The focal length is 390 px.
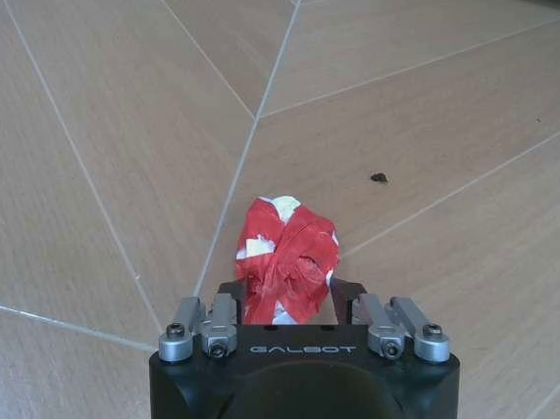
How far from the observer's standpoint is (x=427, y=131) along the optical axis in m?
0.364

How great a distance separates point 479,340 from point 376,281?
0.076 meters

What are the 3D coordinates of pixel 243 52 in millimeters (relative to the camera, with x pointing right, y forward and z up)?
(-37, 390, 162)

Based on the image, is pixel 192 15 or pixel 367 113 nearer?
pixel 367 113

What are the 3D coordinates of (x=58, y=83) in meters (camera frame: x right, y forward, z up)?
(-0.191, 0.323, 0.109)

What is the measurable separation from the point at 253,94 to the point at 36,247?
21.8cm

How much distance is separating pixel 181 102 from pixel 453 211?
248 millimetres

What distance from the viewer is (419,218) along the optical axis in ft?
1.004

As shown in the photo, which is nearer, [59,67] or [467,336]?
[467,336]

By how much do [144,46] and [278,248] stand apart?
0.275 m

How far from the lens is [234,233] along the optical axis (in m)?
0.270

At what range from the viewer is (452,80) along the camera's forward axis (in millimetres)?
418

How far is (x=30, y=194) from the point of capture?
26.2 centimetres

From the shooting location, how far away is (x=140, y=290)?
24.0 cm

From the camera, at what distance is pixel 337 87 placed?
382mm

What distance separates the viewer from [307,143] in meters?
0.332

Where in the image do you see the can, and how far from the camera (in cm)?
(290, 250), 21.1 cm

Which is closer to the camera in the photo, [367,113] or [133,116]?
[133,116]
